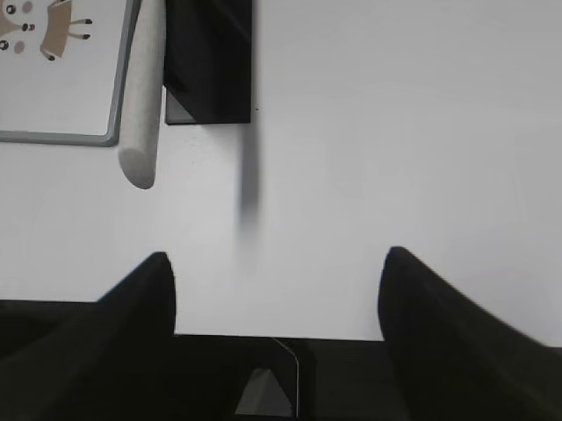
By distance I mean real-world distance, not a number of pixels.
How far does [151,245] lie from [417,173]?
0.771 ft

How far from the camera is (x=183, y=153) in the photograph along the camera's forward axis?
1.261ft

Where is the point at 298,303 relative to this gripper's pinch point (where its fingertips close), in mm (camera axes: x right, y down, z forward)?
(14, 64, 233)

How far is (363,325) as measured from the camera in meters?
0.347

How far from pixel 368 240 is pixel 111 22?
1.012 feet

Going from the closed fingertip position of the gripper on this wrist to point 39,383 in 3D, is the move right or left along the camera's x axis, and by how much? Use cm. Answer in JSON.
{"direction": "left", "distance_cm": 3.4}

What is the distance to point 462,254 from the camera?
1.139ft

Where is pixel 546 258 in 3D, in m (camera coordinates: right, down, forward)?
(0.207, 0.050, 0.341)

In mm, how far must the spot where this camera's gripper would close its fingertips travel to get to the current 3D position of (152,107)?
162

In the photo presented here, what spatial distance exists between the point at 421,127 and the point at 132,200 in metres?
0.259

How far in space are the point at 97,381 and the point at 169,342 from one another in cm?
4.4

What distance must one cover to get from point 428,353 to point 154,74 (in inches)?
8.58

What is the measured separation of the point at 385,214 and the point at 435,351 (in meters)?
0.279

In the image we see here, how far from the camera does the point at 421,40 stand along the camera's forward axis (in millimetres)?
379

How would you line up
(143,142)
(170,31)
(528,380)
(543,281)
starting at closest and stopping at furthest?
(528,380) → (143,142) → (170,31) → (543,281)

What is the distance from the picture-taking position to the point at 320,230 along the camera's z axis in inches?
14.24

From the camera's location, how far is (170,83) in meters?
0.299

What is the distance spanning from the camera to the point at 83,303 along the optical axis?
373mm

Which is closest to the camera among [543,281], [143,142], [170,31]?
[143,142]

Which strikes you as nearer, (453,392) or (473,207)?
(453,392)

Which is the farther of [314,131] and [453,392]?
[314,131]

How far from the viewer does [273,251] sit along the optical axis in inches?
14.29

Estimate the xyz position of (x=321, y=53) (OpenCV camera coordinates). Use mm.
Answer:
(35, -126, 387)

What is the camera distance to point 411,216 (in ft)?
1.168

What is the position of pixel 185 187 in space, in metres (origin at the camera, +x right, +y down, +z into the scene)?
(-0.085, -0.006, 0.379)

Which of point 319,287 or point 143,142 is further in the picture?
point 319,287

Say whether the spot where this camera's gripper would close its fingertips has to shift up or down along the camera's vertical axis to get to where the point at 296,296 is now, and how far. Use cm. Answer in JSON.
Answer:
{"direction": "down", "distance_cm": 5.9}
